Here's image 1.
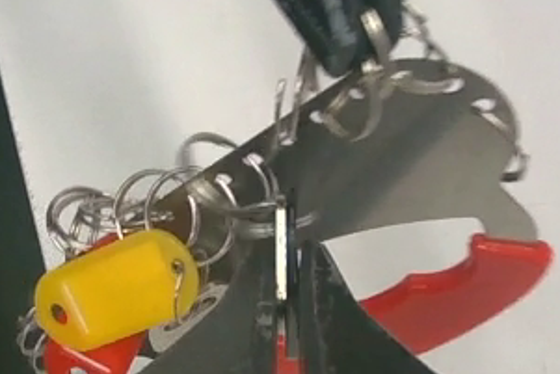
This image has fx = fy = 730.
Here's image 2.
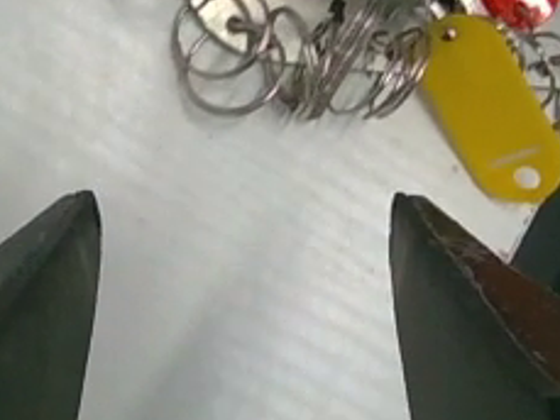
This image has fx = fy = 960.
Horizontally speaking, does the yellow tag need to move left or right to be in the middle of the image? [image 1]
right
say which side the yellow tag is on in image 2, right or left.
right
